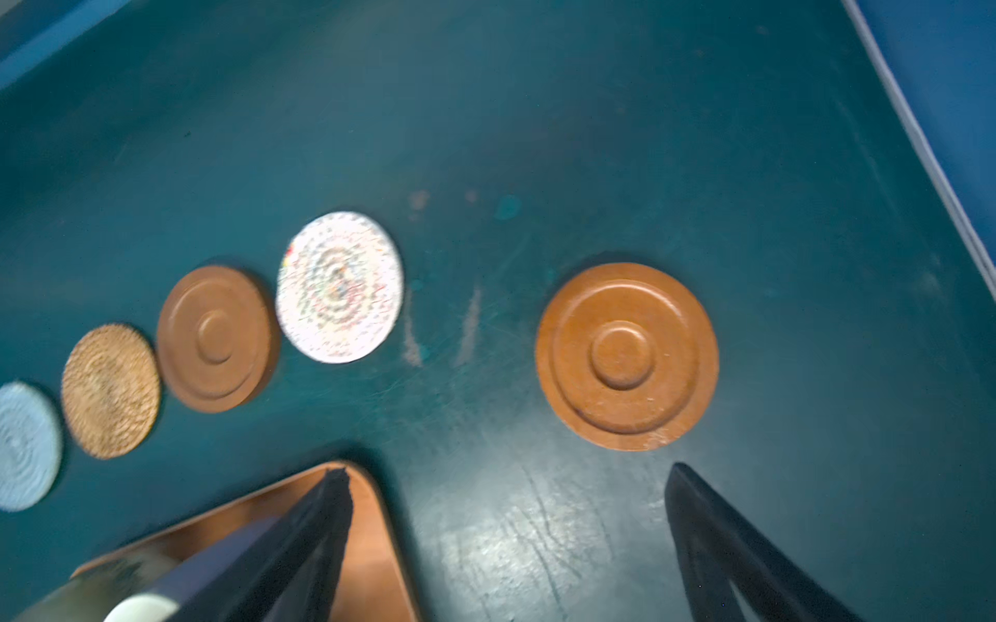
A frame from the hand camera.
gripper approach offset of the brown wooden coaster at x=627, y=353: 12.1cm.
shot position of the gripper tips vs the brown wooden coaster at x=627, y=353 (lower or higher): Lower.
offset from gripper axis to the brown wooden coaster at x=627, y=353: 8.4cm right and 5.0cm down.
